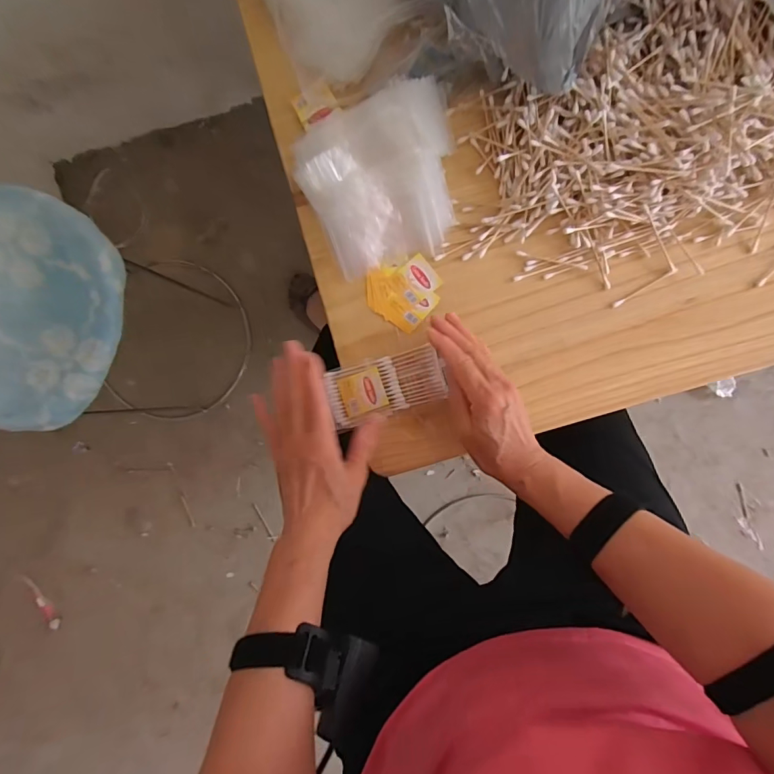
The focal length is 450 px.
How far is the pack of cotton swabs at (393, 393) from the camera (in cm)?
44.4
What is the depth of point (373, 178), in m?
0.404
